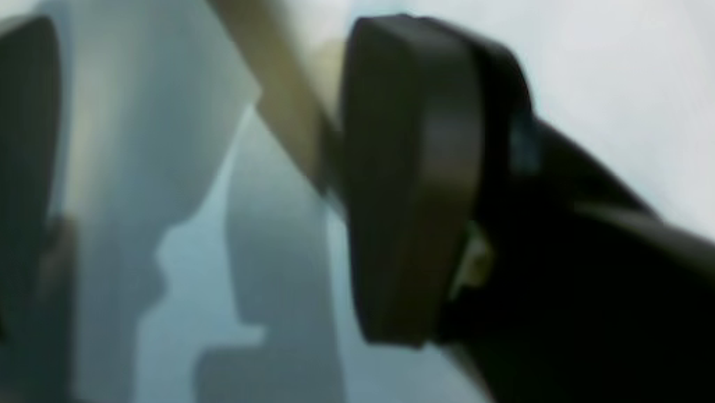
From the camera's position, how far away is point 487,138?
0.280ft

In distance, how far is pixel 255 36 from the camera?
0.470 ft

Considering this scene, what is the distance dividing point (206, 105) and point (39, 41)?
0.146 feet

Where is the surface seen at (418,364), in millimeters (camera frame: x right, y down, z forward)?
(12, 34, 173)

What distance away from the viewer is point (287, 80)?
14.8 centimetres

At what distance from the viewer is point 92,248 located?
0.438 feet

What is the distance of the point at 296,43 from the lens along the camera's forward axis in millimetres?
137

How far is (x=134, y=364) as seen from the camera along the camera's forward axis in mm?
141

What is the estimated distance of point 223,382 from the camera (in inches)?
5.93

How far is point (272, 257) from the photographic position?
15.2 cm

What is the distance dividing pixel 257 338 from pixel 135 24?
66 mm

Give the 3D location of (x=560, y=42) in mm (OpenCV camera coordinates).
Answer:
(44, -36, 173)

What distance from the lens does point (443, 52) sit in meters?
0.087

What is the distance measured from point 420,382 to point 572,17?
87 mm

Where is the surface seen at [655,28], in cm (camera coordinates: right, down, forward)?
(6.9, -4.1, 18.7)
